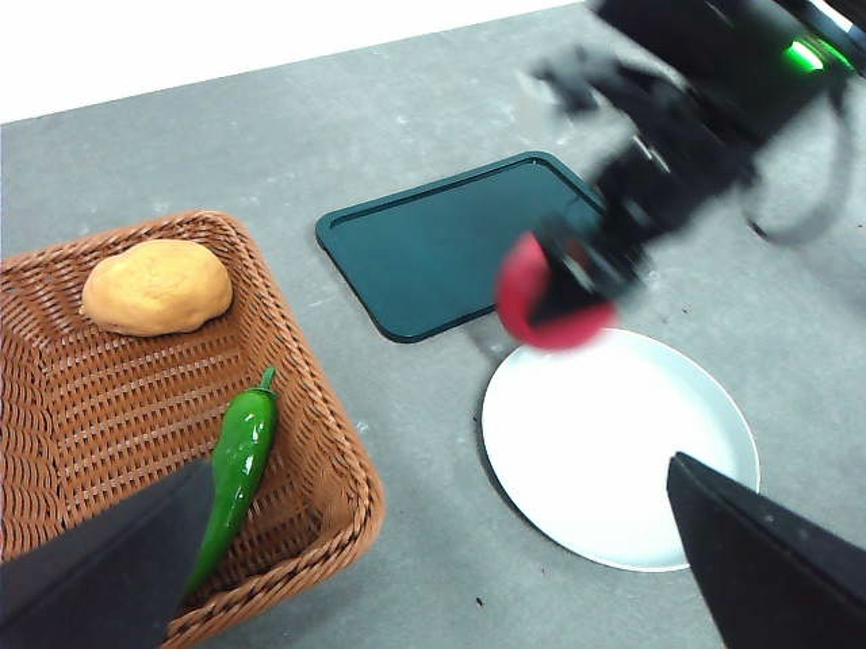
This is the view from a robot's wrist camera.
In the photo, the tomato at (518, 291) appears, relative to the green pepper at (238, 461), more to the right.
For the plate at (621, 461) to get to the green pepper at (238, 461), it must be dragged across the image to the left.
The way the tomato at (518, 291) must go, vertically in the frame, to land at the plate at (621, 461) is down.
